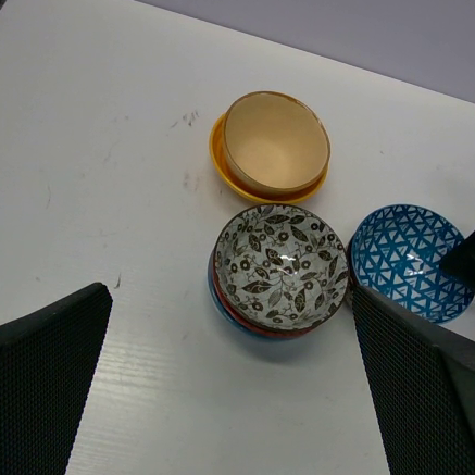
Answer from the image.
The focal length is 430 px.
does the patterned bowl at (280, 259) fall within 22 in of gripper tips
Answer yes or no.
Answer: Yes.
